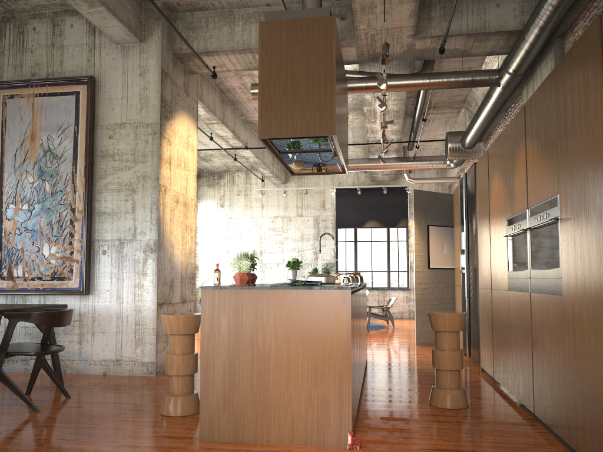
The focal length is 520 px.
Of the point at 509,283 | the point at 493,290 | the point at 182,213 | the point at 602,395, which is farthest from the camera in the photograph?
the point at 182,213

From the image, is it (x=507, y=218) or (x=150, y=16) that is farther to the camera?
(x=150, y=16)

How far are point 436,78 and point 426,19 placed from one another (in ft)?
3.23

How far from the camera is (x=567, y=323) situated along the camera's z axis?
3937 millimetres

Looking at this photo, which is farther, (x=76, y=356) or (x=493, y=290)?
(x=76, y=356)

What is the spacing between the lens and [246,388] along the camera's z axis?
4230mm

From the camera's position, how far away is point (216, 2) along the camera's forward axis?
24.5 feet

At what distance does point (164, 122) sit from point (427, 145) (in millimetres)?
9818

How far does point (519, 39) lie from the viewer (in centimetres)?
664

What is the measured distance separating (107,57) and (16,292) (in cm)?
359

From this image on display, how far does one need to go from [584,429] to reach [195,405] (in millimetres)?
3370

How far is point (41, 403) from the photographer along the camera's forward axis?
218 inches

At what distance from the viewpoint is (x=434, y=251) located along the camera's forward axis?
10.7 m

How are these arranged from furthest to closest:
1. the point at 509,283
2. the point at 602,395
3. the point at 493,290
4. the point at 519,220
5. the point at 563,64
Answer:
the point at 493,290 → the point at 509,283 → the point at 519,220 → the point at 563,64 → the point at 602,395

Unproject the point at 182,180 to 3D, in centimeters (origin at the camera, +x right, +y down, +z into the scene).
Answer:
(-186, -96, 813)

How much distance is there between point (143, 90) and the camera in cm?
740

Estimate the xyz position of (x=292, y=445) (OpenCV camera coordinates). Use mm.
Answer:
(-72, 1608, 4143)

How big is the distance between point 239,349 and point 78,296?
4.05 meters

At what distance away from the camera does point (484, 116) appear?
9342mm

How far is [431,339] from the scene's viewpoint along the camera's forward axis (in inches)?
415

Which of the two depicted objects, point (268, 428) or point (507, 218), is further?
point (507, 218)

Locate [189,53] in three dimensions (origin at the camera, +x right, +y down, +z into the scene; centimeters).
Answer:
(-165, -281, 774)

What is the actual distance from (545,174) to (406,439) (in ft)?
8.23
